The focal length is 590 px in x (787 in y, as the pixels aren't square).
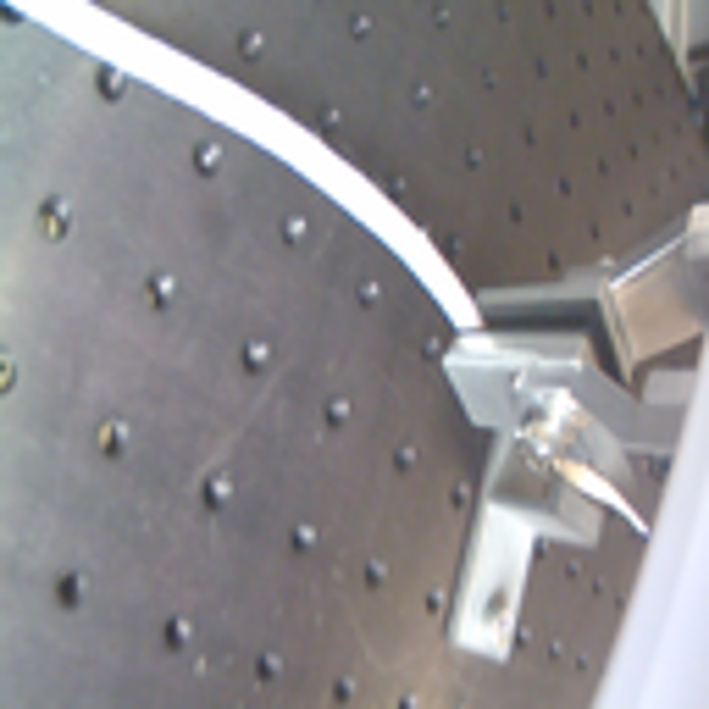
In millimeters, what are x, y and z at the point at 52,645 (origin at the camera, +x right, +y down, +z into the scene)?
(-58, 42, 101)

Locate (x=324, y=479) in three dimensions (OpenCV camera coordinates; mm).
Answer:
(-7, 22, 140)

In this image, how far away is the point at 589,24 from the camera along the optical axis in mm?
227

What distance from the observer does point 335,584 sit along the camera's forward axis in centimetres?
14.2

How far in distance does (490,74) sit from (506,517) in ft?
0.35

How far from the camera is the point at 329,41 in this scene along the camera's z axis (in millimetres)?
143

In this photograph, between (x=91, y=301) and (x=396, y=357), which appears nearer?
(x=91, y=301)

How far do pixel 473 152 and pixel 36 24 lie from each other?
0.13 metres

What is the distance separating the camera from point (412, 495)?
0.518ft

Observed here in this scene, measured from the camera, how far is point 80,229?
0.347 feet

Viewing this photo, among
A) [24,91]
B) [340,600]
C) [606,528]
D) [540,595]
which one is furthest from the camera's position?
[606,528]

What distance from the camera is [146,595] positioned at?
0.371ft

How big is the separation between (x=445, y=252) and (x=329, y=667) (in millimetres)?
91

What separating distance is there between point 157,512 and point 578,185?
0.18 metres

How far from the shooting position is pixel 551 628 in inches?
7.94

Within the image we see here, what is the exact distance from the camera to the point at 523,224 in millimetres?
191

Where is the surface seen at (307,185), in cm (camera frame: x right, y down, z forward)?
(-1.0, -3.1, 13.8)

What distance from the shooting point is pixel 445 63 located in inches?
6.64

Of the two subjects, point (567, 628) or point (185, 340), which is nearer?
point (185, 340)

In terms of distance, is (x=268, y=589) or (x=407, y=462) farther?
(x=407, y=462)

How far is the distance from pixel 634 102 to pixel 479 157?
0.422ft

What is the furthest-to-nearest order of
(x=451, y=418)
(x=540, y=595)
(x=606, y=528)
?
(x=606, y=528) → (x=540, y=595) → (x=451, y=418)

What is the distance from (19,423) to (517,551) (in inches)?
5.84
